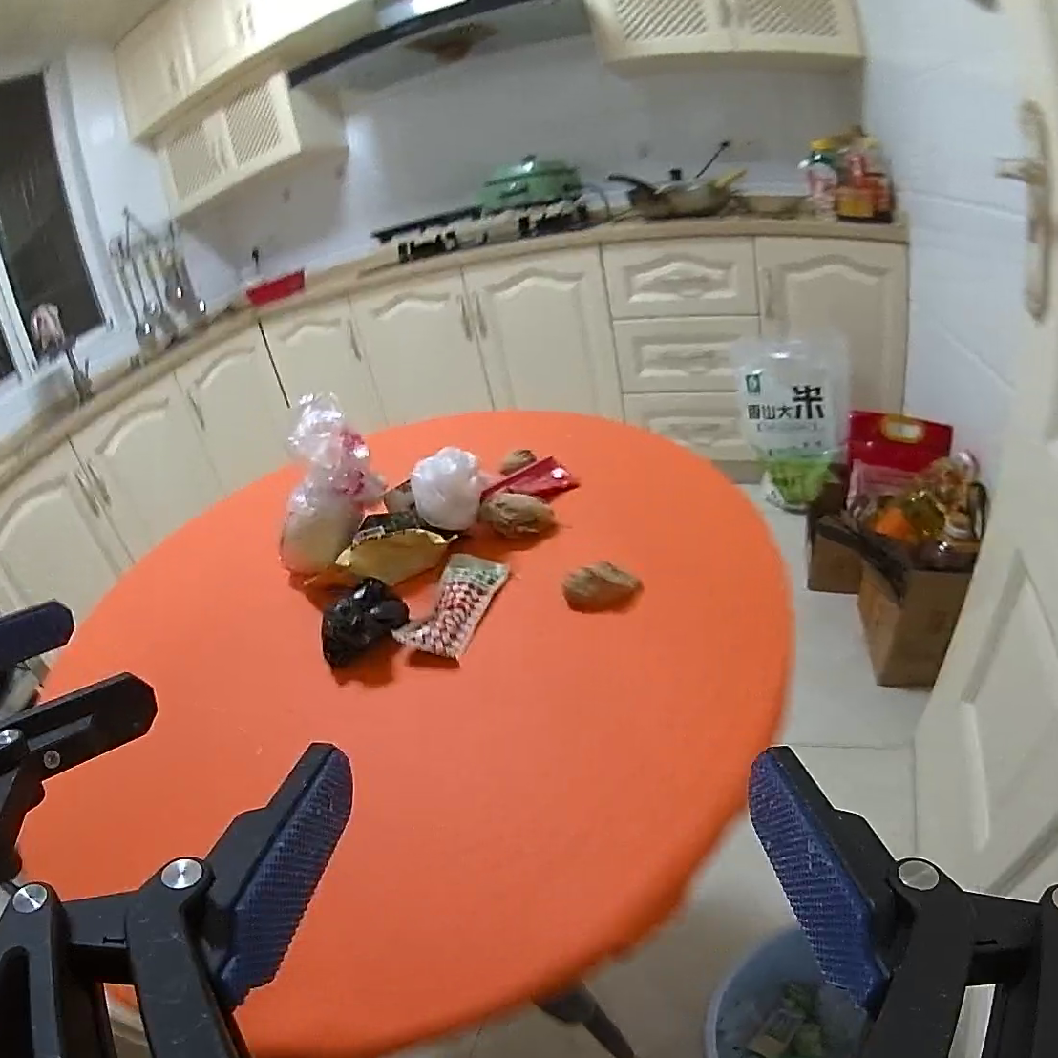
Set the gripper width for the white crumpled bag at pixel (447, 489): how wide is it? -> Approximately 4.7cm.
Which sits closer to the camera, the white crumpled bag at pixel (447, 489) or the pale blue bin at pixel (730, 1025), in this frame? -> The white crumpled bag is nearer the lens.
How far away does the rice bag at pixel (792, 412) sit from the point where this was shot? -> Estimated at 142.4cm.
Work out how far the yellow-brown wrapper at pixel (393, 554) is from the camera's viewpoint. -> The camera is 35.5cm from the yellow-brown wrapper at pixel (393, 554).
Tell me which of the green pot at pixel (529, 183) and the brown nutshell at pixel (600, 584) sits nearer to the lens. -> Closer: the brown nutshell
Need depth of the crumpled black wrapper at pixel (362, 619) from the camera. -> Its depth is about 31.9cm.
